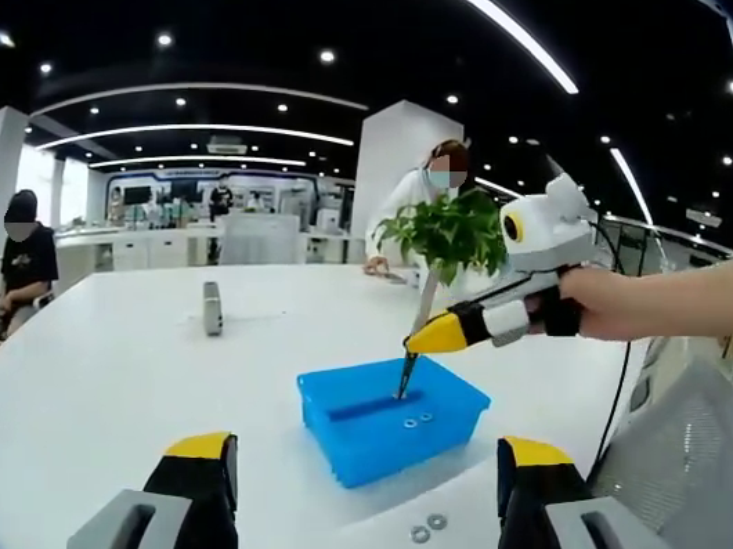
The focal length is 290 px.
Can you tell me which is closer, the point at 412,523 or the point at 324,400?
the point at 412,523

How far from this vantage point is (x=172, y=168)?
416.8 centimetres

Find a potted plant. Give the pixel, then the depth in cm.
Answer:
[454,231], 70.1 cm

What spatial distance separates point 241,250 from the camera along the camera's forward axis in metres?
1.551

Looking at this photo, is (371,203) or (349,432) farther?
(371,203)

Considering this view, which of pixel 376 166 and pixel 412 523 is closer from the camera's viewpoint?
pixel 412 523

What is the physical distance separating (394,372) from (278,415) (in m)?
0.144

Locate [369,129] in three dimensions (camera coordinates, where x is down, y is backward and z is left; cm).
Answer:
(-191.7, -350.3, -4.1)

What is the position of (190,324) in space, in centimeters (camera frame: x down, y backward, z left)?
(9.0, -48.2, 34.0)

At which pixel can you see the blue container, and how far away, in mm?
(328,440), 207 mm

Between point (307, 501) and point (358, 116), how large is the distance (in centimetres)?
454.7

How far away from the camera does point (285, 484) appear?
0.191m

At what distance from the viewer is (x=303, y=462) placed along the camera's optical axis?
221 millimetres

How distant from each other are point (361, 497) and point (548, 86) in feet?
11.047

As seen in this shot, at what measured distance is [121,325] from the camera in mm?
415

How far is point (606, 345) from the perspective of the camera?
1.886ft

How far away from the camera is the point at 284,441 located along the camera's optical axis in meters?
0.244

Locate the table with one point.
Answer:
[121,396]

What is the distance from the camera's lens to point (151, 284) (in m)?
0.703

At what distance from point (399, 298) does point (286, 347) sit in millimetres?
432
